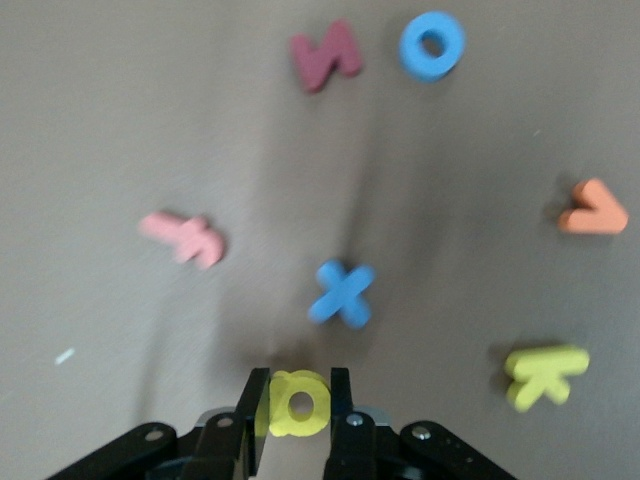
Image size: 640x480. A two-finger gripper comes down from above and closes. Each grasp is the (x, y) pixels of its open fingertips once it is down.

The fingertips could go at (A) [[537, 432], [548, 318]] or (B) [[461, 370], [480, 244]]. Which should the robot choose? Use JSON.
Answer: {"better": "A", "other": "misses"}

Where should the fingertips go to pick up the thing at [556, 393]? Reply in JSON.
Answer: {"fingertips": [[541, 326], [545, 425]]}

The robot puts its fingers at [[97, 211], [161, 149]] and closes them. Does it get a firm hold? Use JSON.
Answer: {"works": false, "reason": "misses"}

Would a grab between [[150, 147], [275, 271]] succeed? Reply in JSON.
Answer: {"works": false, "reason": "slips"}

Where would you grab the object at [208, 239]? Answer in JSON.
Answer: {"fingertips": [[159, 269], [218, 198]]}

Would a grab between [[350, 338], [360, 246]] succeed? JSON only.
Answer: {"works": true}

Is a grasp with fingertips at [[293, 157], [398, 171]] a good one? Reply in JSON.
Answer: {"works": false, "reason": "misses"}

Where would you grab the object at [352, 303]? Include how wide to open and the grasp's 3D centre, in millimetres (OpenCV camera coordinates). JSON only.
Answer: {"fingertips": [[290, 283], [393, 298]], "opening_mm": 44, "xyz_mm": [8, 20, 166]}

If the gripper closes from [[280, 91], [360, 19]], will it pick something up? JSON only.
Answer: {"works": true}

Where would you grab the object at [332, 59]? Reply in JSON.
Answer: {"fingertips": [[272, 80], [377, 36]]}

